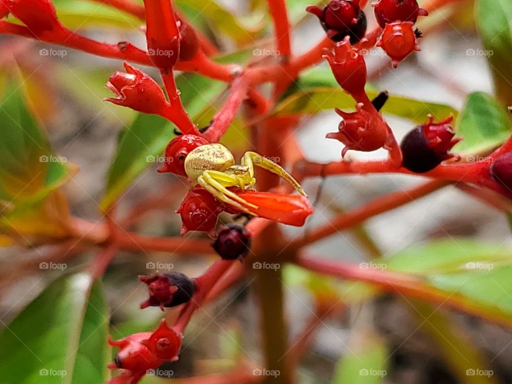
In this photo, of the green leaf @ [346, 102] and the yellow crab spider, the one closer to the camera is the yellow crab spider.
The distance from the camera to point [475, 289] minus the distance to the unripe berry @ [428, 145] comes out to 36 mm.
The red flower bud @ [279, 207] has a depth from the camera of 80 mm.
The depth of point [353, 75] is 87 mm.
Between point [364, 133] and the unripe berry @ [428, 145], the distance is 8 mm.
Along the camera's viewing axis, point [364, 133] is 88 mm out.
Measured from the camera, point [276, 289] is 138 mm away.
